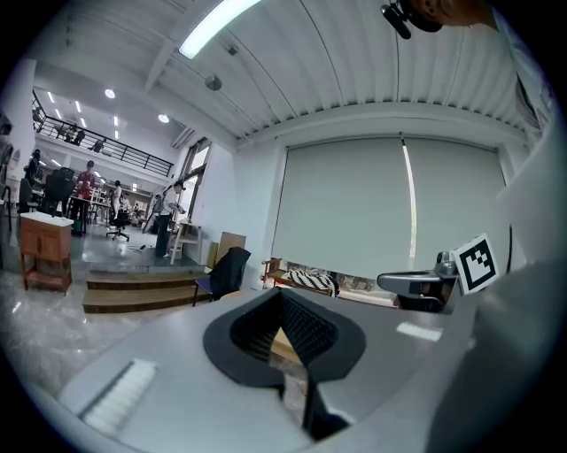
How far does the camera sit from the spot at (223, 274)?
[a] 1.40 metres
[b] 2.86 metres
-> a
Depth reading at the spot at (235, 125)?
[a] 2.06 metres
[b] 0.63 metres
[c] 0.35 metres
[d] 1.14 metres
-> a
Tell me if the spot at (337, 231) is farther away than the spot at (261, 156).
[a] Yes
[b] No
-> b
